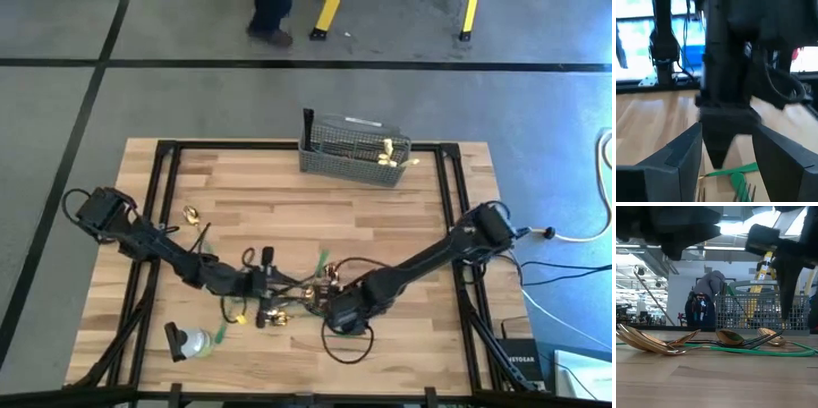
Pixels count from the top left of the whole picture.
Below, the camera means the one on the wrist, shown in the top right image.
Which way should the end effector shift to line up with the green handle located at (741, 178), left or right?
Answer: right
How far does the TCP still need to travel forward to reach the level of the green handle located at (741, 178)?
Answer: approx. 11.3 centimetres
